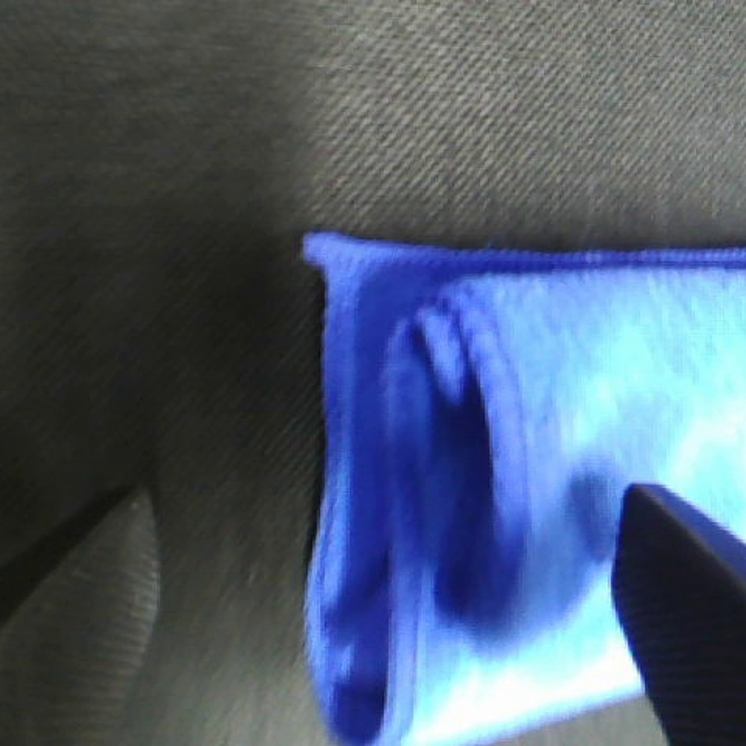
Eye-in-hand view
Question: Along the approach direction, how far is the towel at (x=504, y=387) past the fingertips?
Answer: 0.011 m

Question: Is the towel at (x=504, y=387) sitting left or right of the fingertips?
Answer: right

